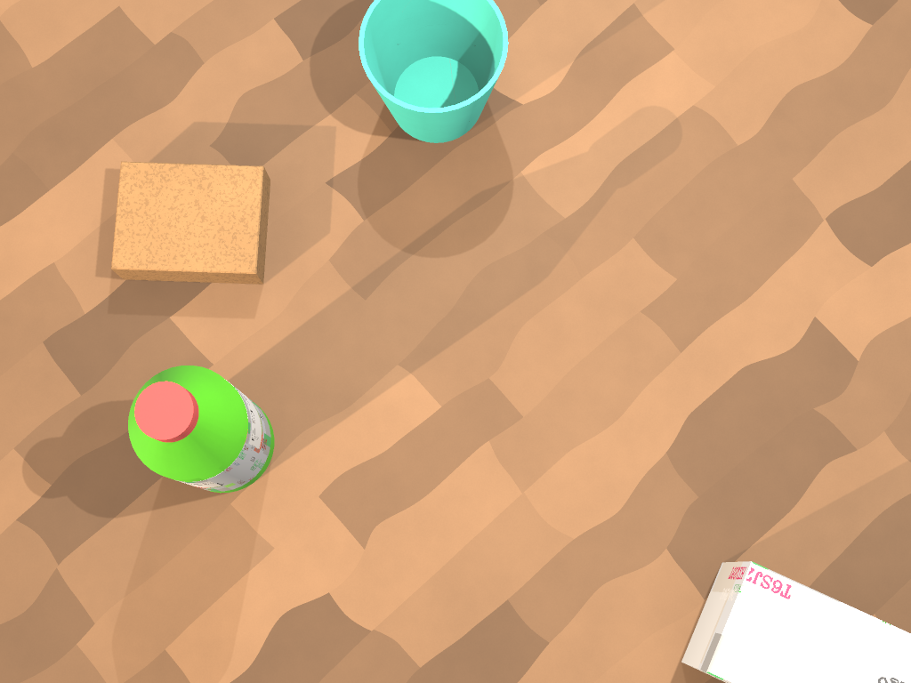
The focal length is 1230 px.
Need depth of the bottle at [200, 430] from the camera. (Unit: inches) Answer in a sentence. Its depth is about 25.3 inches.
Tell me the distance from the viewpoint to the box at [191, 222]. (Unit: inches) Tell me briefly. Close to 30.5 inches.
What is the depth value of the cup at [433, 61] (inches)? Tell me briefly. Estimated at 32.4 inches.
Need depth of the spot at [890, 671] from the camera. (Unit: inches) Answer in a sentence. It's about 26.5 inches away.
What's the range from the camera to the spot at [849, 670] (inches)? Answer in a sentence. The camera is 26.5 inches from the spot at [849, 670].
